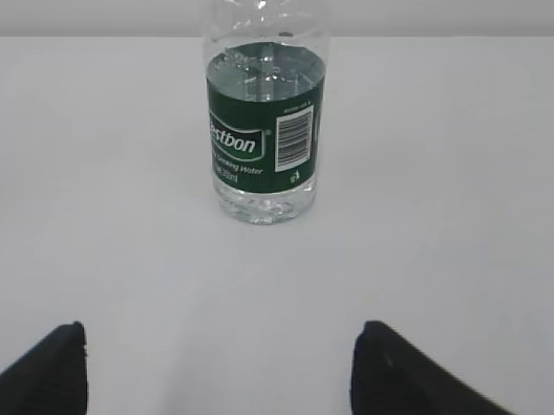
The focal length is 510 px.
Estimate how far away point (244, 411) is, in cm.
20.6
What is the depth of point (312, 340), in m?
0.229
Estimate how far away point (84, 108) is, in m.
0.401
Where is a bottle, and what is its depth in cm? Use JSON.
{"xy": [265, 46], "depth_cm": 22.1}
